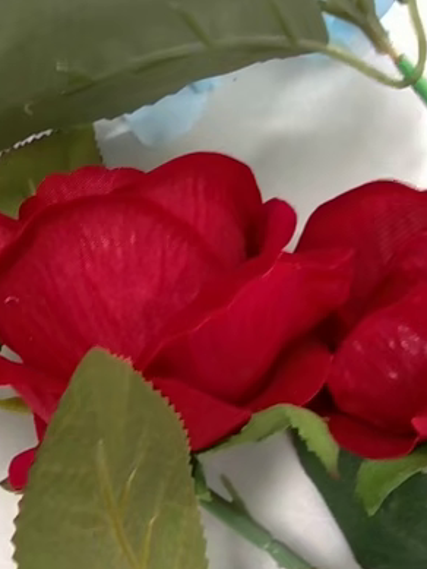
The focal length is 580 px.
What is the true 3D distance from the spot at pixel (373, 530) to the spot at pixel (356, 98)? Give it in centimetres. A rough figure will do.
14 cm
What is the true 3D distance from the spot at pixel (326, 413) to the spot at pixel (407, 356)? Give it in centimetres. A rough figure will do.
3 cm
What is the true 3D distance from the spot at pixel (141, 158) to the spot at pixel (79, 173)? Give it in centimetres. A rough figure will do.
7 cm
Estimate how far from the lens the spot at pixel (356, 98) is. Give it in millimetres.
209 mm
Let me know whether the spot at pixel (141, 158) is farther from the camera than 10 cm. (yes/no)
yes
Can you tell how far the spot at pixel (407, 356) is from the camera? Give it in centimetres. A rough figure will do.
13 cm
